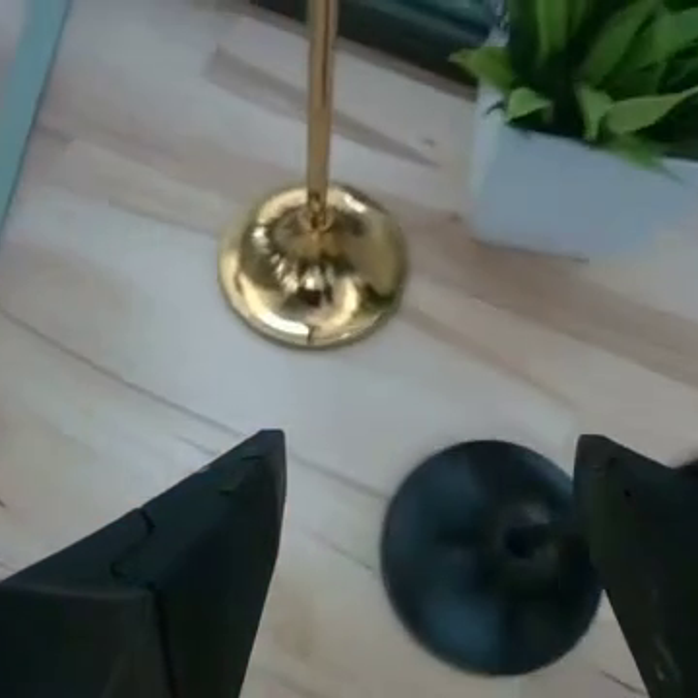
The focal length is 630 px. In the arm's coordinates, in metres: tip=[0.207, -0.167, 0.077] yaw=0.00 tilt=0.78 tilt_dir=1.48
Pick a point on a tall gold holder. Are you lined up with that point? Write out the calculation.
Tall gold holder: at (311, 266)
Going straight down, the gripper lands at: (382, 531)
Offset right in the image ≈ -0.025 m
Offset up in the image ≈ 0.085 m
Image right, in the arm's axes = (cos(yaw), sin(yaw)) = (cos(0.00), sin(0.00)) = (1.000, 0.000)
Image up, in the arm's axes = (-sin(yaw), cos(yaw)) = (0.000, 1.000)
Move = offset right × image right + offset up × image up = -0.025 × (1.000, 0.000) + 0.085 × (0.000, 1.000) = (-0.025, 0.085) m
Target = tip + move = (0.207, -0.167) + (-0.025, 0.085) = (0.182, -0.082) m
Distance to move = √((-0.025)² + 0.085²) = 0.089 m
Lined up (within 0.02 m)? 0.089 ≥ 0.02, so no
